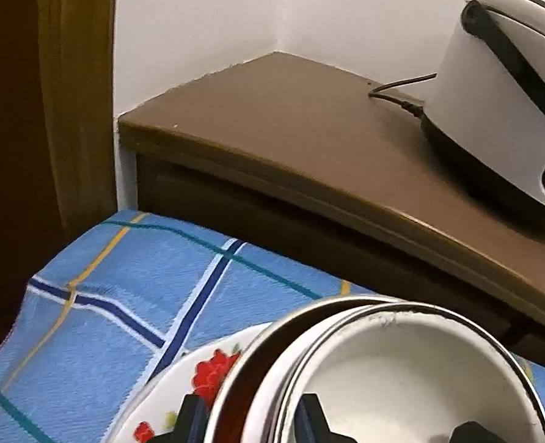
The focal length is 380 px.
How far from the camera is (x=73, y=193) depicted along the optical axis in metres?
0.25

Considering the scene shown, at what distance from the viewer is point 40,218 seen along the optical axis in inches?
10.29

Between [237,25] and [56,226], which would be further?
[237,25]

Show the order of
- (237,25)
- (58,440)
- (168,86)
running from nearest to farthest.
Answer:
(58,440)
(168,86)
(237,25)

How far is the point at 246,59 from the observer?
0.48 metres

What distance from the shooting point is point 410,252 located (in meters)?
0.26

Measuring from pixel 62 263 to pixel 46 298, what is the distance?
2.9 centimetres

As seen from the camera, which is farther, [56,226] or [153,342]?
[56,226]

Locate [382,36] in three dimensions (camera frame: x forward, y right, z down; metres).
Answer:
(0.532, 0.173, -0.301)

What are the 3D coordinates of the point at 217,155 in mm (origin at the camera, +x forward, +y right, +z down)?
(277, -40, -50)

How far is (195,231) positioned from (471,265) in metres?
0.20

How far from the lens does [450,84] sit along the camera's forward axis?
30.5 centimetres

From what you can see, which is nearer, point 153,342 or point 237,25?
point 153,342

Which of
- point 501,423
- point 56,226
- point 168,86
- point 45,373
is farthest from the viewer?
point 168,86

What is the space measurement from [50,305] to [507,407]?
0.25 meters

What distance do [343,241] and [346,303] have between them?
6.32 inches

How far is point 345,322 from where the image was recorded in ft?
0.35

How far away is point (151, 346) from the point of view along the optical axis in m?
0.18

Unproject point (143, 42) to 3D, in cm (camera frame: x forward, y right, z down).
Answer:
(26.9, -9.8, -15.0)

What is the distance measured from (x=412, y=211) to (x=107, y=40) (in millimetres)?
242

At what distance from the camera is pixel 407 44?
0.52 m

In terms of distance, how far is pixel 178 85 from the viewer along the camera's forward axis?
355 mm

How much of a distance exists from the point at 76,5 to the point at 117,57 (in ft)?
0.22
